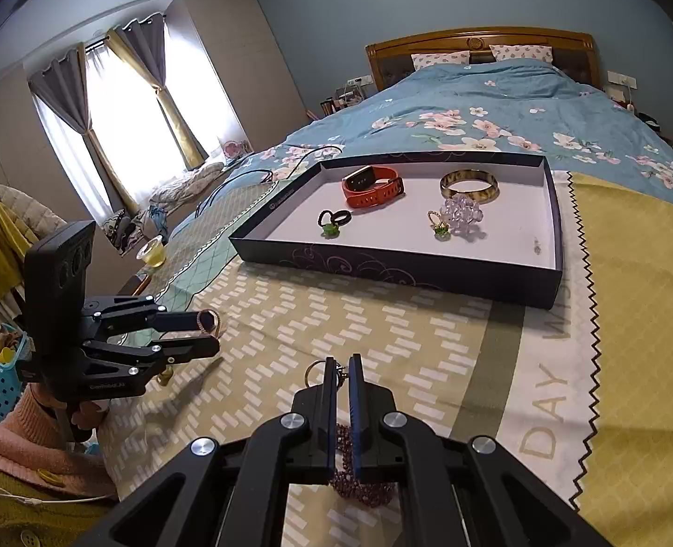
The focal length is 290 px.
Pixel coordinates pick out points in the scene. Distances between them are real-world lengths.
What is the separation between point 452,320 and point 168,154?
9.036 ft

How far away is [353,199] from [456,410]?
23.1 cm

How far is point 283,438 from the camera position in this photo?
6.9 cm

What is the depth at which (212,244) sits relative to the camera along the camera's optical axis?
38.7 cm

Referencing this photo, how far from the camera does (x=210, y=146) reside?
2400 mm

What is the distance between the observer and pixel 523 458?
8.9cm

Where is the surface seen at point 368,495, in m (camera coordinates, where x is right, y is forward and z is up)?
(0.015, 0.103, -0.102)

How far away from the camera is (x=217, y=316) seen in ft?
0.758

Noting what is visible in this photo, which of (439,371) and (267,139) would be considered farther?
(267,139)

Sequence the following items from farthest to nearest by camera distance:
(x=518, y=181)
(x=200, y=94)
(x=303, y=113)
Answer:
(x=303, y=113), (x=200, y=94), (x=518, y=181)

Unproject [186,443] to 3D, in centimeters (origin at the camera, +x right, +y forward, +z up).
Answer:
(-10.5, 15.2, -11.5)

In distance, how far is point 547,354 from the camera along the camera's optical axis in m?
0.122

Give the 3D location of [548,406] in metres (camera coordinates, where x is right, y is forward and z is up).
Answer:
(0.105, 0.102, -0.063)

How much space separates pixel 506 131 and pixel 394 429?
0.811 m

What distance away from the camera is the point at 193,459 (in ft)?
0.188

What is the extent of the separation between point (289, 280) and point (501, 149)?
522 millimetres

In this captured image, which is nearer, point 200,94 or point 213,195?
point 213,195

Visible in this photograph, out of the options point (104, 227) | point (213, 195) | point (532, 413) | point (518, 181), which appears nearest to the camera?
point (532, 413)

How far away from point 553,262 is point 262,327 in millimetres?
227

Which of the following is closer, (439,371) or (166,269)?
(439,371)

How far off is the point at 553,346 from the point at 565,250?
0.092m

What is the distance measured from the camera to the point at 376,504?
0.324 feet

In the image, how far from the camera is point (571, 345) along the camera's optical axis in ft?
0.389
